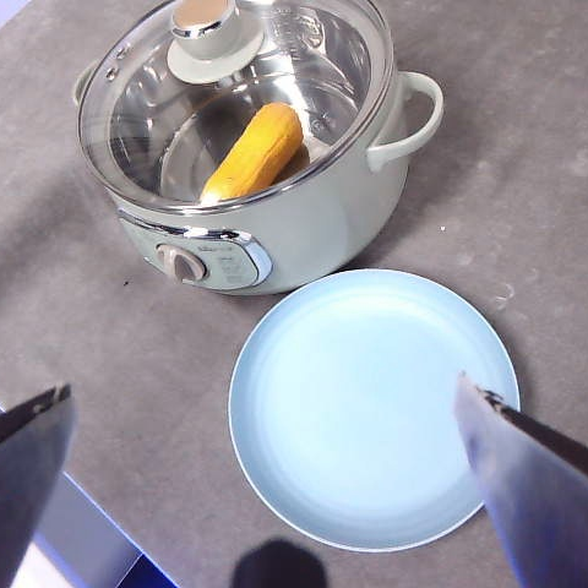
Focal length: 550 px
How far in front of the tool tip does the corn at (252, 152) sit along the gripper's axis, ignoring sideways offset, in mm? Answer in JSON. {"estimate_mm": 334}
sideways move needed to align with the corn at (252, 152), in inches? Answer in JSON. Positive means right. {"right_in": -0.5}
